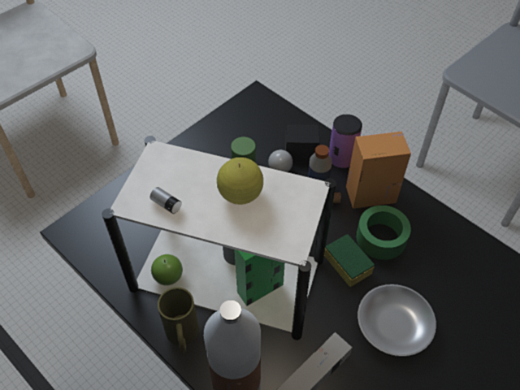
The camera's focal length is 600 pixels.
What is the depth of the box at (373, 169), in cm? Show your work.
Actual size ≈ 12.9 cm
Endpoints: (348, 173), (407, 166)
Size in pixels = √((407 - 348)² + (173 - 166)²) = 59 px
Distance = focal length · actual size / size in pixels = 600 · 12.9 / 59 = 131.2 cm
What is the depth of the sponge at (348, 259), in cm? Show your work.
Actual size ≈ 9.7 cm
Endpoints: (334, 242), (364, 278)
Size in pixels = √((364 - 334)² + (278 - 242)²) = 47 px
Distance = focal length · actual size / size in pixels = 600 · 9.7 / 47 = 123.8 cm
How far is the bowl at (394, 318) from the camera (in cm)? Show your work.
Actual size ≈ 14.7 cm
Endpoints: (368, 292), (424, 348)
Size in pixels = √((424 - 368)² + (348 - 292)²) = 79 px
Distance = focal length · actual size / size in pixels = 600 · 14.7 / 79 = 111.6 cm
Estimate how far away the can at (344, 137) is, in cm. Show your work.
Actual size ≈ 12.8 cm
Endpoints: (339, 166), (349, 114)
Size in pixels = √((349 - 339)² + (166 - 114)²) = 53 px
Distance = focal length · actual size / size in pixels = 600 · 12.8 / 53 = 144.9 cm
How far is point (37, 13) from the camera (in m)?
2.135
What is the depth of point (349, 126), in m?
1.332
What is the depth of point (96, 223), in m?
1.321
